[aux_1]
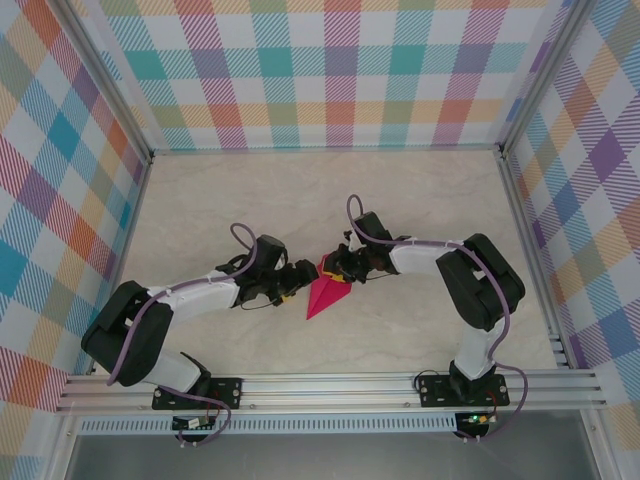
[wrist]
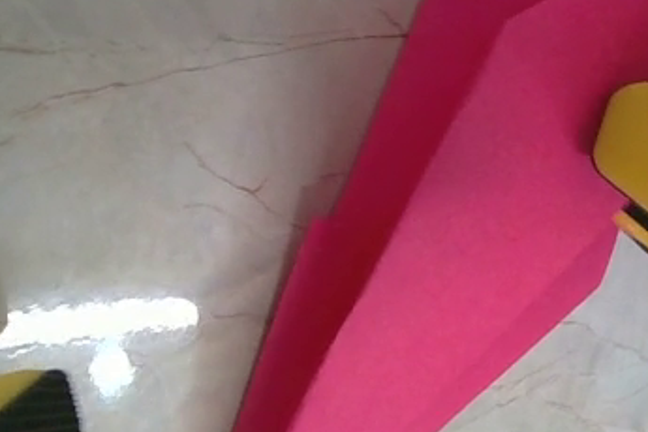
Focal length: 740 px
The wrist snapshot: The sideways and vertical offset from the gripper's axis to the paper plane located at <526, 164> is 27 mm right and 11 mm up.
